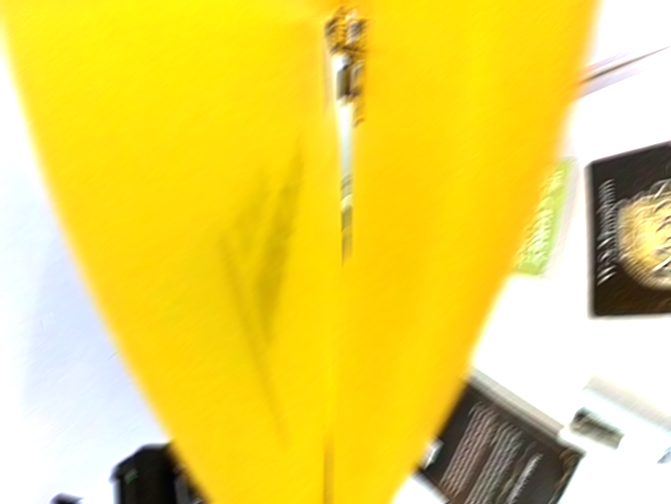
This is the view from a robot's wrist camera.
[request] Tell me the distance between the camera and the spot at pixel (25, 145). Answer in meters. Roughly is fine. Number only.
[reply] 0.80
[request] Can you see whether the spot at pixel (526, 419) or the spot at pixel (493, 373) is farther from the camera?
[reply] spot at pixel (493, 373)
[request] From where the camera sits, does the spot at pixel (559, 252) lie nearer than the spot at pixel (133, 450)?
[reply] yes
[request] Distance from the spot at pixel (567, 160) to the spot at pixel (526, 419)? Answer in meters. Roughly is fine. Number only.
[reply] 0.27
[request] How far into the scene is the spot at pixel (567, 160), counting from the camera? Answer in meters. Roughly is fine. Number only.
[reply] 0.42
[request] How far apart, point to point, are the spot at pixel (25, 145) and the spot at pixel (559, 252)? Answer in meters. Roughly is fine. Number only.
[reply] 1.02
